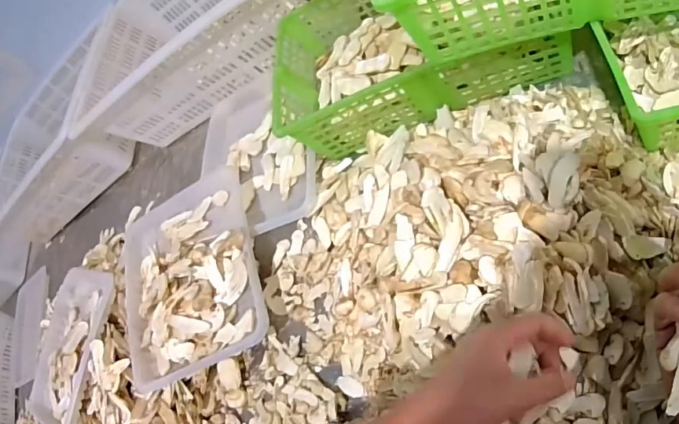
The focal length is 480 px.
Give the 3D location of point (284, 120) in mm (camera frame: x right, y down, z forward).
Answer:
(-65, -107, 550)

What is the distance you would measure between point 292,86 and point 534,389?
46.6cm

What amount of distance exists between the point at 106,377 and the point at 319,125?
0.437m

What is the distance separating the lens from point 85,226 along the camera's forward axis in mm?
1016

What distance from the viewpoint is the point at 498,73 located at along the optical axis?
0.493 meters

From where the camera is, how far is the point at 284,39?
2.028 feet

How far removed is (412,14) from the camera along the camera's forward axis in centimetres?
36.3

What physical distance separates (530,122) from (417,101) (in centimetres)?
13.4

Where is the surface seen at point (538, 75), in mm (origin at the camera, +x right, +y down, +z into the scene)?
(206, -154, 473)

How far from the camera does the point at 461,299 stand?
411mm

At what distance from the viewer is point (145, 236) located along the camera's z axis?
69.0 centimetres

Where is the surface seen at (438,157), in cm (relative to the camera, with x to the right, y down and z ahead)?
(9.7, -5.6, 47.4)

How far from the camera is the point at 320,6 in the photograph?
62.3cm

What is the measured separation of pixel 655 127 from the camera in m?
0.330

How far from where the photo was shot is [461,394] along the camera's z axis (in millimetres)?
273
